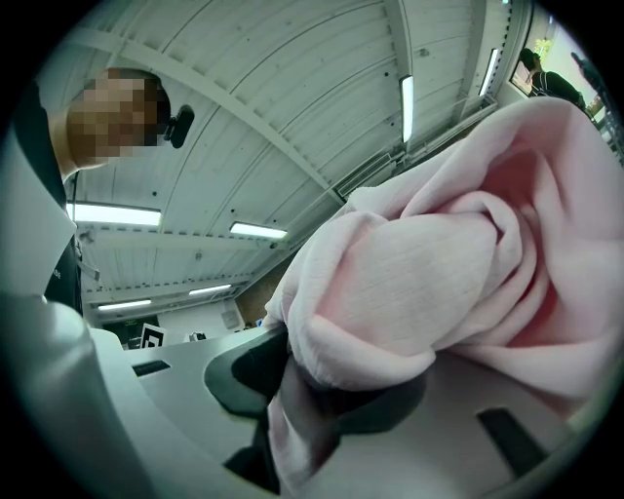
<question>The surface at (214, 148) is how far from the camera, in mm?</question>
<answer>around 1325 mm</answer>
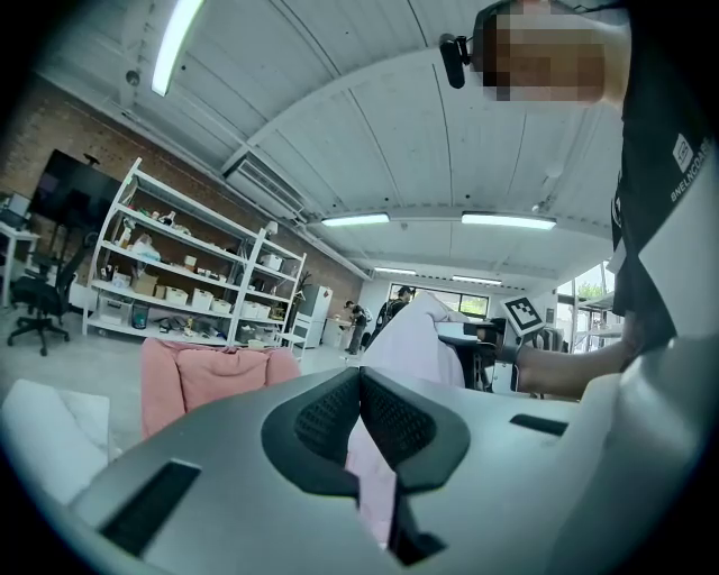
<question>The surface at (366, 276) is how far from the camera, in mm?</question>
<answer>around 5972 mm</answer>
